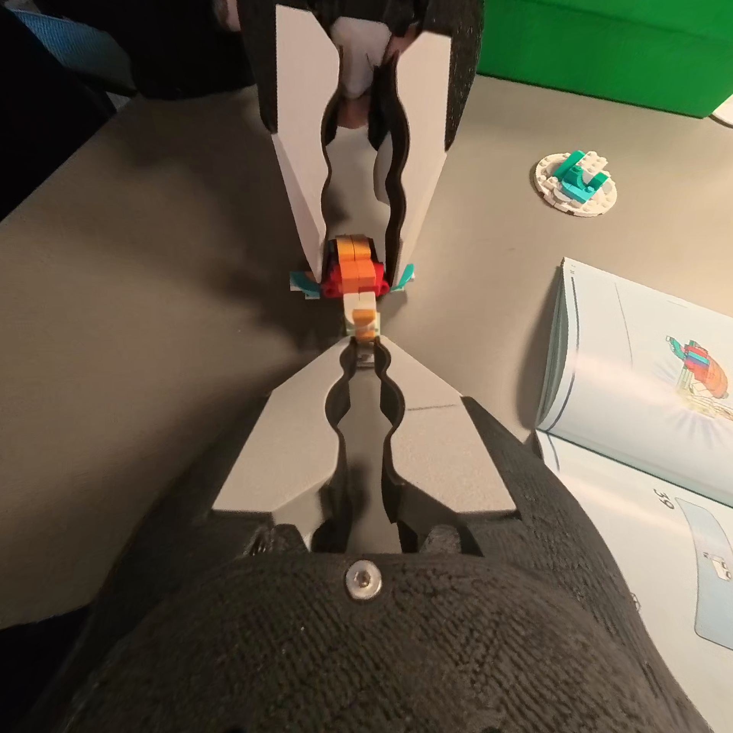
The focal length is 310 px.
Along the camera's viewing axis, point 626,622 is 4.9 cm out.
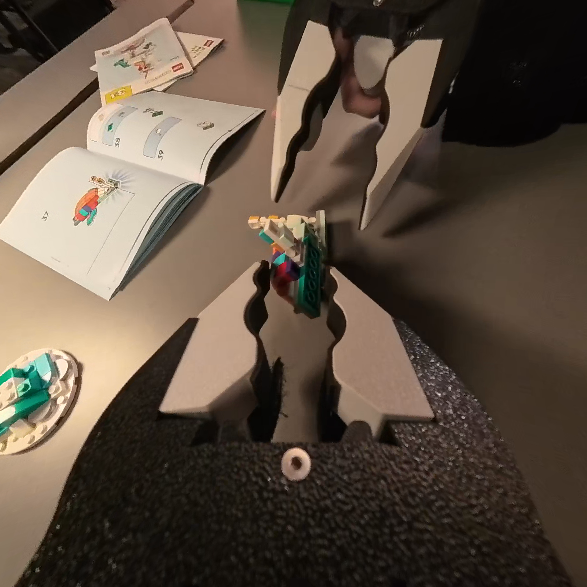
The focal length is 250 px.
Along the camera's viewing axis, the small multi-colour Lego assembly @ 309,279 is 13.2 cm out.
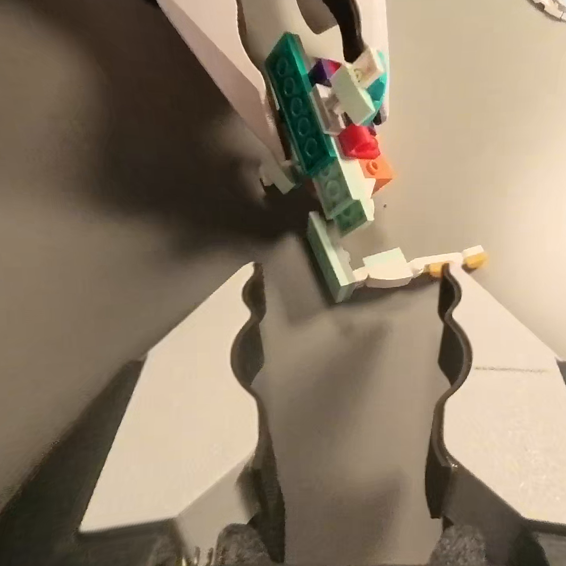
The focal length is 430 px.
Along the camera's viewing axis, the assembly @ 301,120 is 15.7 cm out.
